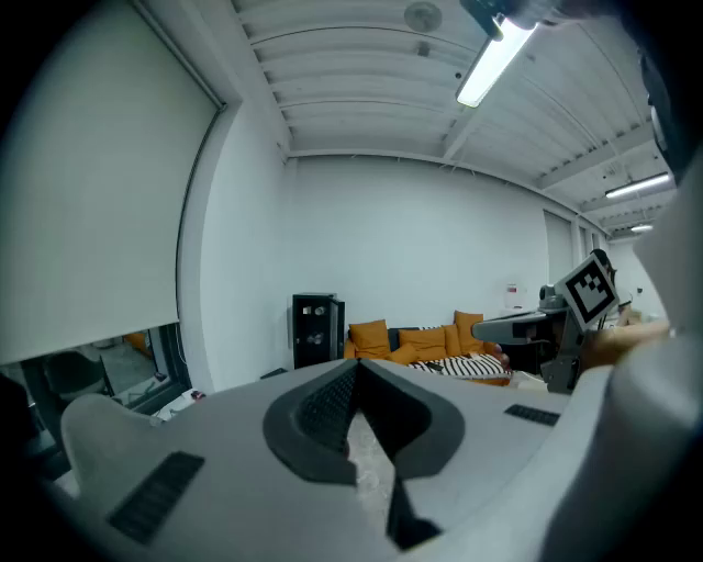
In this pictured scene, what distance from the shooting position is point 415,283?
6.012 feet

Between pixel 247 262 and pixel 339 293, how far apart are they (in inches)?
38.67

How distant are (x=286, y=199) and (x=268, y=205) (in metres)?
0.335

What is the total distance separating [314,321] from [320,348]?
0.911 feet

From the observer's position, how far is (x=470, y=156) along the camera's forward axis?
5.442 feet

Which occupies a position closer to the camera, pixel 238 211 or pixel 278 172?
pixel 238 211

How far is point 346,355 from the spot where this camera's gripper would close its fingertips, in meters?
1.495

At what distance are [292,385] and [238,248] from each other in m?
1.423

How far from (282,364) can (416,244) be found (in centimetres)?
211.0

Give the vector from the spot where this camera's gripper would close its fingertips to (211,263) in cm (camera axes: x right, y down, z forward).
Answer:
(-93.0, -15.0, 75.6)

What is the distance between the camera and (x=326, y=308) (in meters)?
1.513

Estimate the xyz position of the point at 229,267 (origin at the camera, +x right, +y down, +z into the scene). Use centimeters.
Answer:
(-92.4, -8.6, 104.1)

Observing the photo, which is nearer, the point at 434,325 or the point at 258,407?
the point at 258,407

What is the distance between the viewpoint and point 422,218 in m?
1.845

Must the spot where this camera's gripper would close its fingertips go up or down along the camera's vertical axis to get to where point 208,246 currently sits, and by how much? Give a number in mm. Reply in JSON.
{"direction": "up", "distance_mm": 258}

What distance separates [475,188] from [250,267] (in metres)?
2.886

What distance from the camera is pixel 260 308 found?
1.485 metres

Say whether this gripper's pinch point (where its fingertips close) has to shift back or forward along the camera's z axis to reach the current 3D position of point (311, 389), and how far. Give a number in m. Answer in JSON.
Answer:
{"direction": "back", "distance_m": 0.040}

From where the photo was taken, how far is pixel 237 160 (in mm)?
966

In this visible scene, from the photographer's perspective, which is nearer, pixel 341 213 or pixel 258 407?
pixel 258 407

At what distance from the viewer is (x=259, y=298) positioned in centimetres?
147.4

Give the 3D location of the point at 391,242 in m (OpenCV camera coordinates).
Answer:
(0.409, -0.422, 1.840)

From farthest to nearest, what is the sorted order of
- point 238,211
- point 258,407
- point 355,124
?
point 355,124 > point 238,211 > point 258,407

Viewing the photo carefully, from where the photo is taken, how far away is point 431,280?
183.3 centimetres

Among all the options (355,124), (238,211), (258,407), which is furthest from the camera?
(355,124)

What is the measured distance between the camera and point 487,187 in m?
1.850

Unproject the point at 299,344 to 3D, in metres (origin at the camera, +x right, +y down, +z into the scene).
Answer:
(-0.543, 0.631, 1.499)
